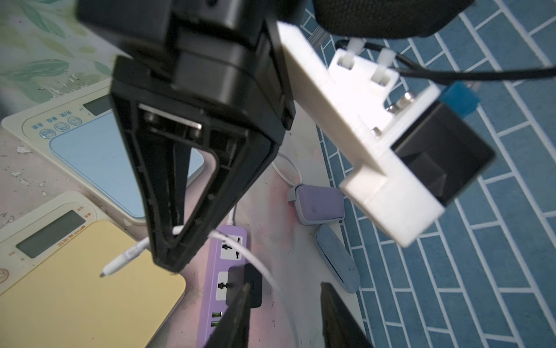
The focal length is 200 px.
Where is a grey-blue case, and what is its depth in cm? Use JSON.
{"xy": [336, 261], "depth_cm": 43.8}
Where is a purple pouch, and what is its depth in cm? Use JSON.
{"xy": [319, 204], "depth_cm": 45.5}
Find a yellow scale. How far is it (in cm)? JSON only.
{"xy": [75, 286], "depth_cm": 19.3}
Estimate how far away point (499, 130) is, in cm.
33.7
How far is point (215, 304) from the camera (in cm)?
26.5
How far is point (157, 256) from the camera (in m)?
0.113
